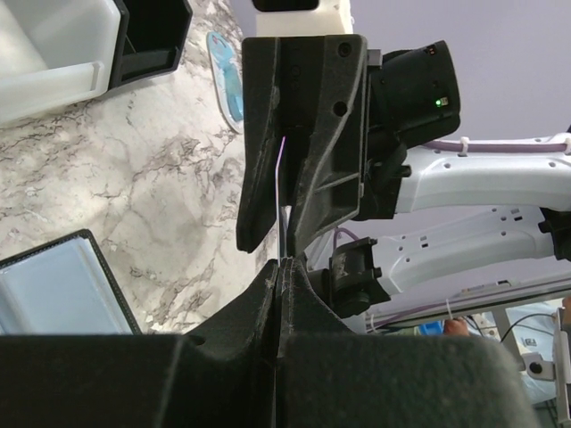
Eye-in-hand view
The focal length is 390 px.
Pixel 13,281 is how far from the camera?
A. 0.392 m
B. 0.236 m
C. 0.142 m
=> B. 0.236 m
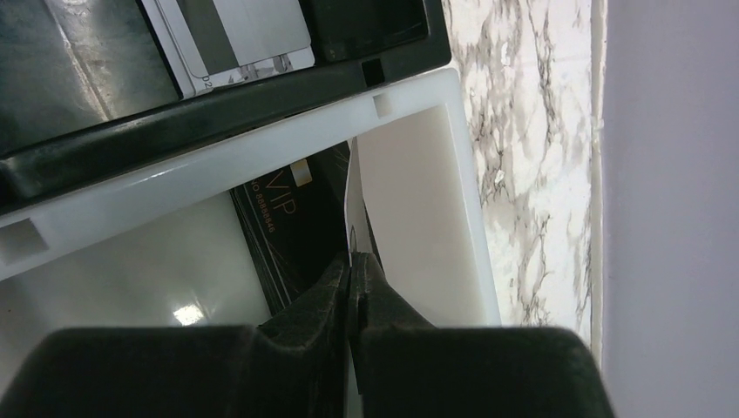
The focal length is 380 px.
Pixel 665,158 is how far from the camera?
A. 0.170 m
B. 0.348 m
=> B. 0.348 m
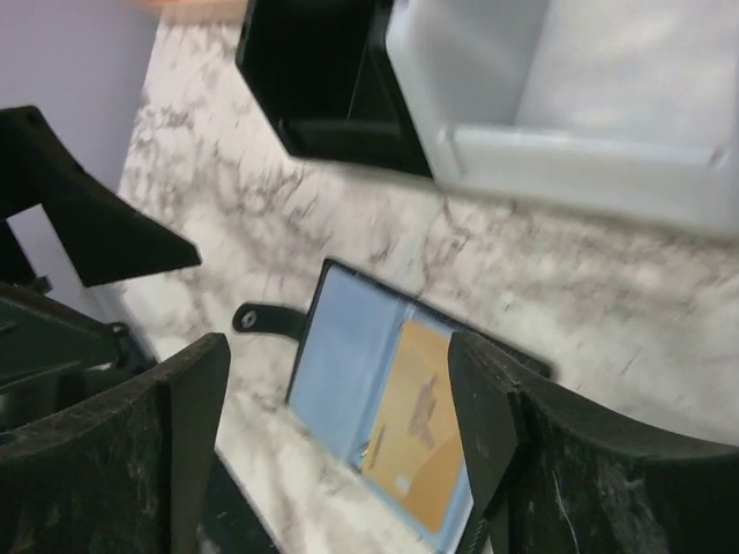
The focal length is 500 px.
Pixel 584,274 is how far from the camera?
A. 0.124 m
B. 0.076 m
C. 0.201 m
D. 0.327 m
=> C. 0.201 m
